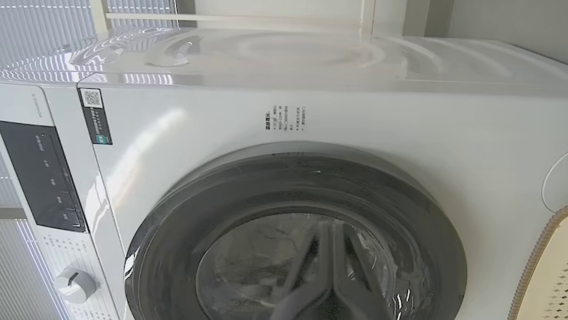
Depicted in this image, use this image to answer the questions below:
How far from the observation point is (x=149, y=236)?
45.2 cm

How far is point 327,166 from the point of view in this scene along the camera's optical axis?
1.400ft

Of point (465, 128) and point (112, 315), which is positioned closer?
point (465, 128)

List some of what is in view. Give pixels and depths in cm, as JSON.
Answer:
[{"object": "door", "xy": [175, 265], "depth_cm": 49.6}]

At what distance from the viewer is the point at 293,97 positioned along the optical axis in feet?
1.440

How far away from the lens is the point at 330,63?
0.545 metres

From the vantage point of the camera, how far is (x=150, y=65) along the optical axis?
51.9 centimetres

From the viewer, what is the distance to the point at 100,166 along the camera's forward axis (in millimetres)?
480

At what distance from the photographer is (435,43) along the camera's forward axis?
77.0cm

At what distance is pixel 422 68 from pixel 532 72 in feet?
0.551

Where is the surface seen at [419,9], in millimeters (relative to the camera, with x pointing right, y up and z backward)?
(435, 482, -1211)

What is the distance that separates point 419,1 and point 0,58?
1507 millimetres

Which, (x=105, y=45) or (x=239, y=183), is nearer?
(x=239, y=183)

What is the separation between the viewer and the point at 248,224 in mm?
498

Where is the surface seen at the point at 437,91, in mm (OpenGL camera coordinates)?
(180, 81, -434)

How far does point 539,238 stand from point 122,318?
2.139 feet

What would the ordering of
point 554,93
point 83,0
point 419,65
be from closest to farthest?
point 554,93
point 419,65
point 83,0

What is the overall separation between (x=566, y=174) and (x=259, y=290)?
1.543 feet
